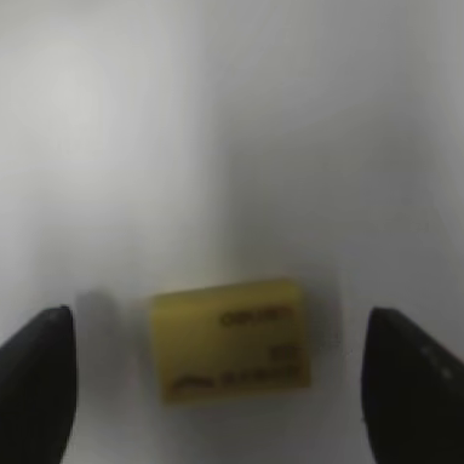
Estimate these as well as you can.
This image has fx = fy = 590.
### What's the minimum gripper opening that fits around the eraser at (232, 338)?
roughly 2.2 centimetres

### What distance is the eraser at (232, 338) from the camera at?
I'd estimate 12.3 centimetres.

